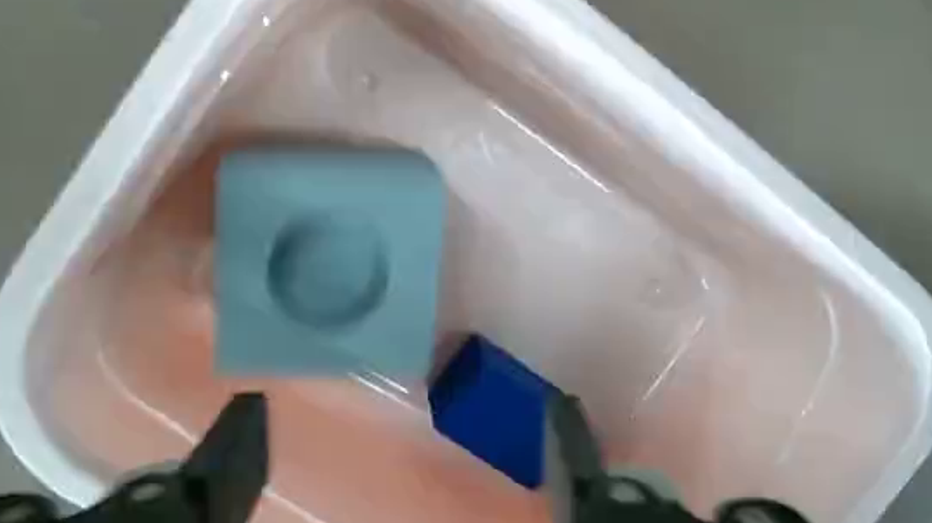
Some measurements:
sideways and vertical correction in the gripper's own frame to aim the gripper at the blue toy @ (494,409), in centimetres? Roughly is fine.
3 right, 9 down
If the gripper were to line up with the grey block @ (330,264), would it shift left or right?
left
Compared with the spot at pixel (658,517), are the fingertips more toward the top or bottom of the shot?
top
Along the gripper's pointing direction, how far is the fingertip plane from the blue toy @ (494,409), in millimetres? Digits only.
195
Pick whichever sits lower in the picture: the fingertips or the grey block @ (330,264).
the fingertips
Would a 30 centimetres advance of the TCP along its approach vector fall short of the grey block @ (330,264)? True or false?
false
